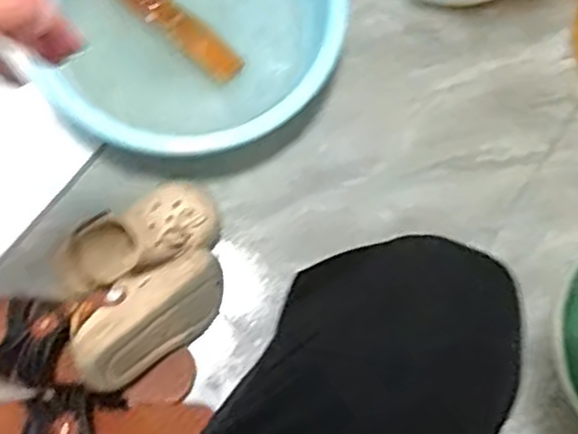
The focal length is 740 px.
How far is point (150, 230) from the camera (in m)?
0.73
